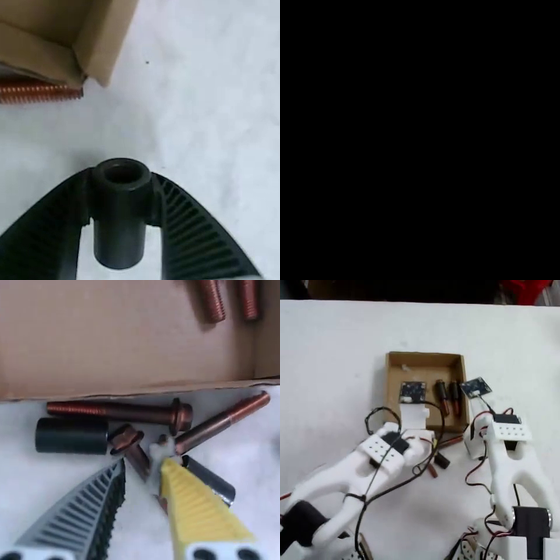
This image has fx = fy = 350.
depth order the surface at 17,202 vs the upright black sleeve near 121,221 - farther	The surface at 17,202
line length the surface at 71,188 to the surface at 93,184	0.008 m
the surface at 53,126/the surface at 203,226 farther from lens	The surface at 53,126
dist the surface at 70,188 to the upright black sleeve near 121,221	0.021 m
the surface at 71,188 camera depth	0.118 m
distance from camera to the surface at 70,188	0.118 m
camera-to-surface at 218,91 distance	0.135 m
